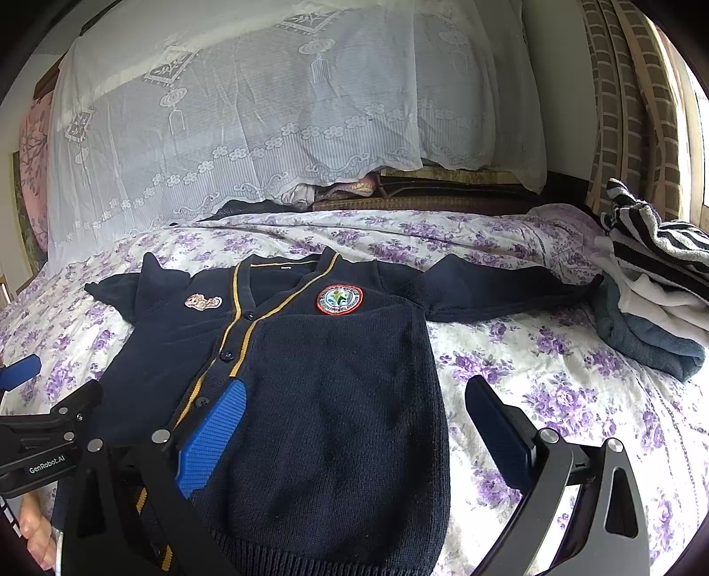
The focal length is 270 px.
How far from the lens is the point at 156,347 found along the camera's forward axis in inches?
9.29

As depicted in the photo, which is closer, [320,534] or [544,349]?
[320,534]

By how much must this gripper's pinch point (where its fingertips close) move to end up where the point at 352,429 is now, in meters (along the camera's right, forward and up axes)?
(-0.004, 0.031, -0.044)

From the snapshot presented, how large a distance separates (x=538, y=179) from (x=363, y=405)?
2.818 ft

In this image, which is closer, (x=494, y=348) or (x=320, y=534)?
(x=320, y=534)

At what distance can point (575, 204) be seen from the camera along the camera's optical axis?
0.593 metres

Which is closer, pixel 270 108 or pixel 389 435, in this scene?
pixel 389 435

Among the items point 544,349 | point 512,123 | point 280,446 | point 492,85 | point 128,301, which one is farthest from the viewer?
point 512,123

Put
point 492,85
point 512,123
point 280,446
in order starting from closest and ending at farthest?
point 280,446
point 492,85
point 512,123

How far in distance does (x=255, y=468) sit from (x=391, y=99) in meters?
0.759

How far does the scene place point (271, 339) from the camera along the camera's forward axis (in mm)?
237

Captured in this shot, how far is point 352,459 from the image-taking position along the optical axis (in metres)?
0.142

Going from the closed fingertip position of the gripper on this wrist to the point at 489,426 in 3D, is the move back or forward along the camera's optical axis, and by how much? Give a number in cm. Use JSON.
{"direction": "back", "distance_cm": 4.2}

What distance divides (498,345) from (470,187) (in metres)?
0.616

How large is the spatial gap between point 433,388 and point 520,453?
0.113 meters

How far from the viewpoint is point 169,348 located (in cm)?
23.3

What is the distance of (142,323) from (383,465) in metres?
0.327

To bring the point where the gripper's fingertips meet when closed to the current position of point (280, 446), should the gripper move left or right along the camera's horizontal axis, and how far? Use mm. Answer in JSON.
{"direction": "left", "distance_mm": 49}

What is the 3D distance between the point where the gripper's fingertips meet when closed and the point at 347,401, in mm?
63

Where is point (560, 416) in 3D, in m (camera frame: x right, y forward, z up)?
(0.160, 0.156, -0.089)

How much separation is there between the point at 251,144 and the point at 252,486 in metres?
0.786

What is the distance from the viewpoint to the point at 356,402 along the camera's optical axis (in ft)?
0.592

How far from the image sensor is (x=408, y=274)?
333mm

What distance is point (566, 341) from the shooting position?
228mm

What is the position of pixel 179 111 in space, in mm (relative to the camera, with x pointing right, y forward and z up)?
(-532, 531, 570)

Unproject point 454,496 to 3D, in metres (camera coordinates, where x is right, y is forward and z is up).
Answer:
(0.058, 0.125, -0.115)

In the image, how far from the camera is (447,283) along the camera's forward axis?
29.4 centimetres
